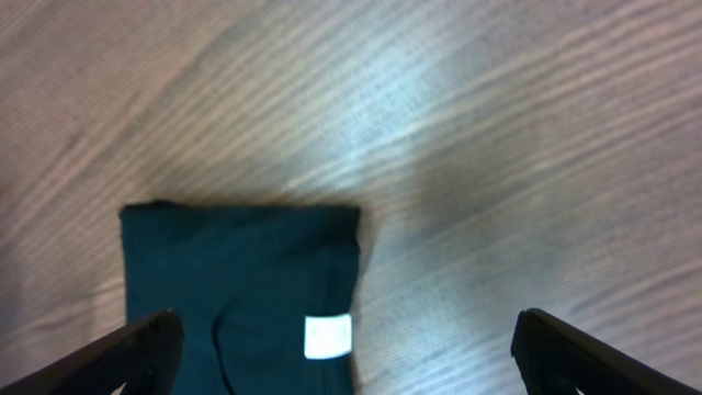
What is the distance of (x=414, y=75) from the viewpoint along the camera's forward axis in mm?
237

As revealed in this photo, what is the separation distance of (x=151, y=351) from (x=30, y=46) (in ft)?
1.102

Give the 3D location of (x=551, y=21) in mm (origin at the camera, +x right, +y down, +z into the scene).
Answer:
(125, -107, 217)

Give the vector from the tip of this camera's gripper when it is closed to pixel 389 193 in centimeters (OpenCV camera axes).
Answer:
(3.0, -3.6, 15.8)

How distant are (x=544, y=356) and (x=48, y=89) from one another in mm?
380

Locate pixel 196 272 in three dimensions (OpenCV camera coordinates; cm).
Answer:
(-10.0, 5.1, 23.6)

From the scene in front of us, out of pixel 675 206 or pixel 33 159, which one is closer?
pixel 675 206

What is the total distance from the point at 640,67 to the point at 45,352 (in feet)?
1.756

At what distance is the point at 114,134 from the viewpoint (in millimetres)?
286

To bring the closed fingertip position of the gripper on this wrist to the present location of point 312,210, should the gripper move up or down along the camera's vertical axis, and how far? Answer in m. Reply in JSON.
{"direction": "up", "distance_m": 0.026}

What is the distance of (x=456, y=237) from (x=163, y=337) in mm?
203

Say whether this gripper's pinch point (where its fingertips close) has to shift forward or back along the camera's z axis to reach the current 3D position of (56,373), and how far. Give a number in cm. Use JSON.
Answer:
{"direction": "back", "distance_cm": 3.6}

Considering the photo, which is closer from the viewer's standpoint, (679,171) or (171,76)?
(679,171)

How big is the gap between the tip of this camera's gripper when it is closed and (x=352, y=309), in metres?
0.186

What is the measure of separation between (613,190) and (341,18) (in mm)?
210

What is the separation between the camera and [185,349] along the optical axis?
10.12 inches

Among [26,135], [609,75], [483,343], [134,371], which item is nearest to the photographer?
[134,371]

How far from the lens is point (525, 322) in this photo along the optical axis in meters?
0.091

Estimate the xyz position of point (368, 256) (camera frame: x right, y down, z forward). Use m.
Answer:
(0.015, 0.045, 0.264)

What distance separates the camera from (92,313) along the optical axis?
1.053ft

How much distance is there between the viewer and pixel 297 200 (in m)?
0.266

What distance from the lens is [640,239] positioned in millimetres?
228

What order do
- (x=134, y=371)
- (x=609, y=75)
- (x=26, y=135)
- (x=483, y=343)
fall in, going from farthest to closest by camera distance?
(x=26, y=135) → (x=483, y=343) → (x=609, y=75) → (x=134, y=371)

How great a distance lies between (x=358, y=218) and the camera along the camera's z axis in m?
0.252

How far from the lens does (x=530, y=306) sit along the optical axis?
248mm

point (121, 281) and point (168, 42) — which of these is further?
point (121, 281)

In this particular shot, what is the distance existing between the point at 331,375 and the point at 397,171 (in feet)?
0.506
